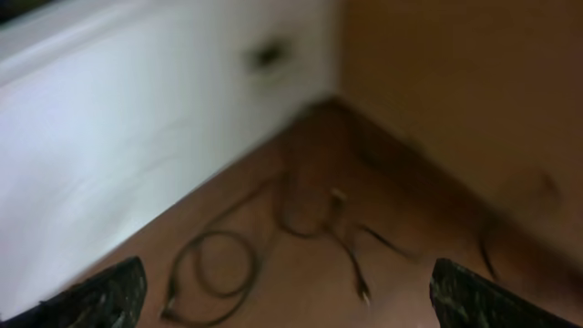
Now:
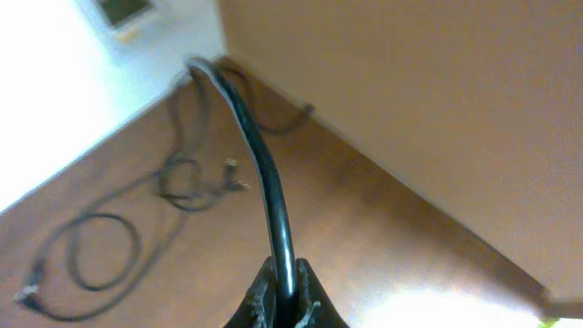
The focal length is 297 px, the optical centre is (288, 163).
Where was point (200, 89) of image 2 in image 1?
[309, 123]
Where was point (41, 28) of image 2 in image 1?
[208, 78]
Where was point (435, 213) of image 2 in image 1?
[569, 261]
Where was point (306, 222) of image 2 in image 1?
[420, 258]
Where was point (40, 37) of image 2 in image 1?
[206, 85]
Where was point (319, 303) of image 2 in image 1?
on the gripper
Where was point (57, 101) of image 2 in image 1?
[204, 135]
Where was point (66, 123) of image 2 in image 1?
[205, 153]
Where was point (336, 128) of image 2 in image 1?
[445, 164]
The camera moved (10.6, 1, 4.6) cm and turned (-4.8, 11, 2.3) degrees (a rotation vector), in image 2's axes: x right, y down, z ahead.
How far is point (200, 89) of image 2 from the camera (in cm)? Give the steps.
In image 1: (309, 123)
Lens distortion: small
Without the rotation = (309, 123) rotated by (4.8, -11, -2.3) degrees = (249, 97)
Shift in x = 249 - 200 = 49 px
Pixels from centre = 249 - 288 = -39 px
Depth = (focal length · move right - pixels from centre · move ahead) / shift = (297 · 10.6 - (-39) · 4.6) / 49 = (3148.2 - (-179.4)) / 49 = 3327.6 / 49 = 67.9 cm
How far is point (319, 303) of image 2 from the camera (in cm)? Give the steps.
In image 1: it moves with the camera, so can't triangulate
Estimated depth ≈ 6.3 cm
